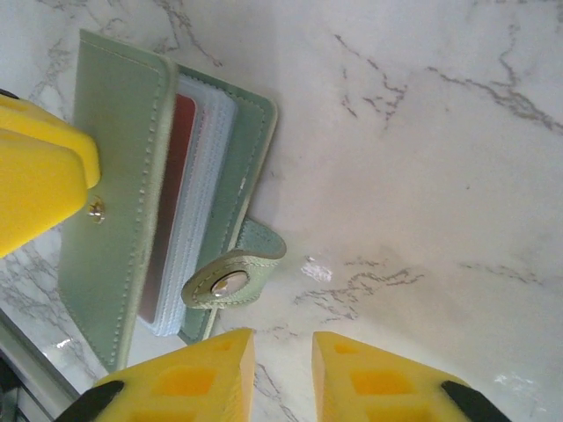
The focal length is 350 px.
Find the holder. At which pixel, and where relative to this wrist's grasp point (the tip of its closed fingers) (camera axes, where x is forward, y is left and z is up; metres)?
[115,202], offset (0.012, 0.051, 0.039)

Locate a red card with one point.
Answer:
(169, 176)

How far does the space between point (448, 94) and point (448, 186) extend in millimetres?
23

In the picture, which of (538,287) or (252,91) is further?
(252,91)

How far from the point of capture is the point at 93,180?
0.109 meters

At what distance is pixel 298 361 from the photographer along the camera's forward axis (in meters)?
0.124

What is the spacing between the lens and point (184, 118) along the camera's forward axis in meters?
0.107

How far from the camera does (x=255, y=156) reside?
11.1 centimetres

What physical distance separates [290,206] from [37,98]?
15.5 centimetres

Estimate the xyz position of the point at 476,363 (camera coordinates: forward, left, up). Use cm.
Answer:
(9.4, -5.3, -4.1)

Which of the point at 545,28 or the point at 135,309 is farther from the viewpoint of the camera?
the point at 135,309

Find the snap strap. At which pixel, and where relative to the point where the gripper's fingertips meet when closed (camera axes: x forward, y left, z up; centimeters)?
(233, 280), offset (1.0, 1.5, 1.6)

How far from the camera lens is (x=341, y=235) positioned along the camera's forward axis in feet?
0.352

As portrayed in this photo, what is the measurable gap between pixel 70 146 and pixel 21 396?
0.259 metres

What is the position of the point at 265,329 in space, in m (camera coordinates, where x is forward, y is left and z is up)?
(0.129, 0.006, -0.043)

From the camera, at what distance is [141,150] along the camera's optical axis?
3.69 inches

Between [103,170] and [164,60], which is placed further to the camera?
[103,170]

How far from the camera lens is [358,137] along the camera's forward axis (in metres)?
0.099

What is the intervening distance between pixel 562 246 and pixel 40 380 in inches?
11.97

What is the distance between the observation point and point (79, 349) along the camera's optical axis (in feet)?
0.657
